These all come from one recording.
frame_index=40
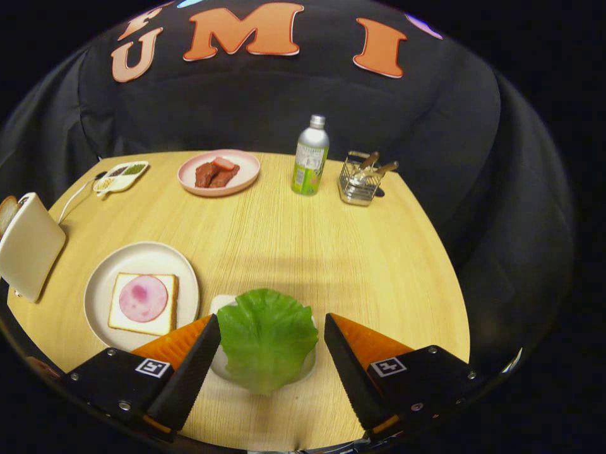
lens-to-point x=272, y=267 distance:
31.2cm
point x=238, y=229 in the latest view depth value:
35.8cm
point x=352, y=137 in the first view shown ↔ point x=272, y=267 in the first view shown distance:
54.2cm
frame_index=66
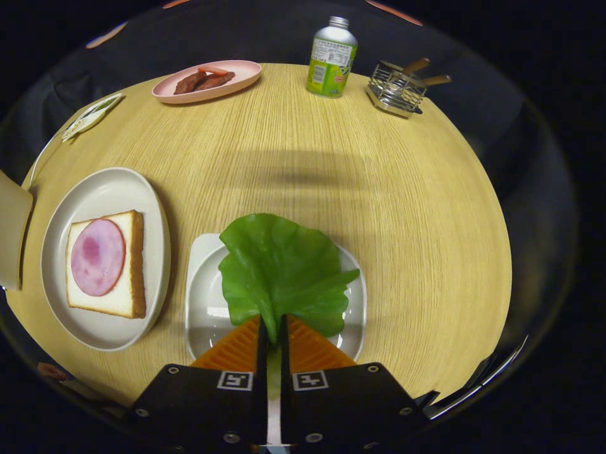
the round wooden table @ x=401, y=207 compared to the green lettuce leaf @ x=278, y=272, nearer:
the green lettuce leaf
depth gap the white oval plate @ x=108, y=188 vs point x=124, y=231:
2.1cm
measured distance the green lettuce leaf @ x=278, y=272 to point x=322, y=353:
7.4cm
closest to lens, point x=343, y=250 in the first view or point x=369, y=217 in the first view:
point x=343, y=250 in the first view
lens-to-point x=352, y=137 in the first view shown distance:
60.5cm
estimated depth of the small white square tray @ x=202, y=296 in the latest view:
14.5cm
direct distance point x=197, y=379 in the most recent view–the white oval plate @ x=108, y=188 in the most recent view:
23.8cm
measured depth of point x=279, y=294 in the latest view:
14.0cm
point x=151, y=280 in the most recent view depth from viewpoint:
13.5cm
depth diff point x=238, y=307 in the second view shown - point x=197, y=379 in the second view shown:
8.5cm
